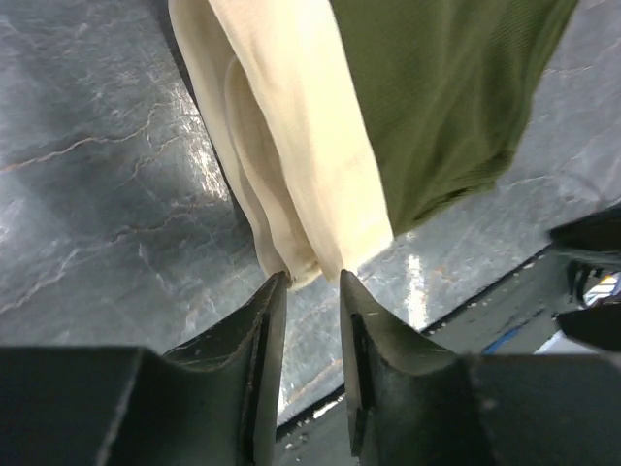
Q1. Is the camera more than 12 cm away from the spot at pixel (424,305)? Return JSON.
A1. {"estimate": true}

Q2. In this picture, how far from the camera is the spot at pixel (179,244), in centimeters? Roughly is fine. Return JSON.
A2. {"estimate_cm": 14}

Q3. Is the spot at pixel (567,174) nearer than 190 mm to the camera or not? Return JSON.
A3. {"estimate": false}

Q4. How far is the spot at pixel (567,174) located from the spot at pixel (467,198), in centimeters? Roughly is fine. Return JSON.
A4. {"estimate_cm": 13}

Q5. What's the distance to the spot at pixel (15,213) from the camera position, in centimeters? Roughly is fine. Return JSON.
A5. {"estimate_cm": 11}

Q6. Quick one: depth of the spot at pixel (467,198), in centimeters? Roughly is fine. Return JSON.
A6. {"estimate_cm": 23}

